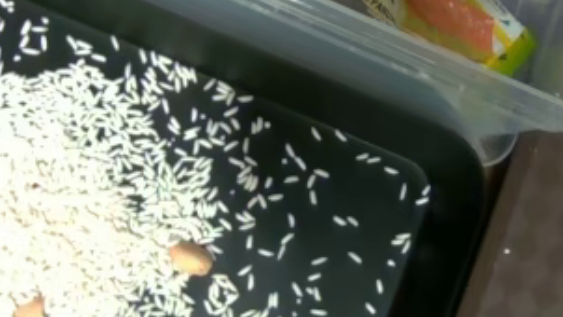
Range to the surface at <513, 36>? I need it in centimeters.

26.4 centimeters

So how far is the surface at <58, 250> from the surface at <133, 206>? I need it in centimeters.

3.3 centimeters

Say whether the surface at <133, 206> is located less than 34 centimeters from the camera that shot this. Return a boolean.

true

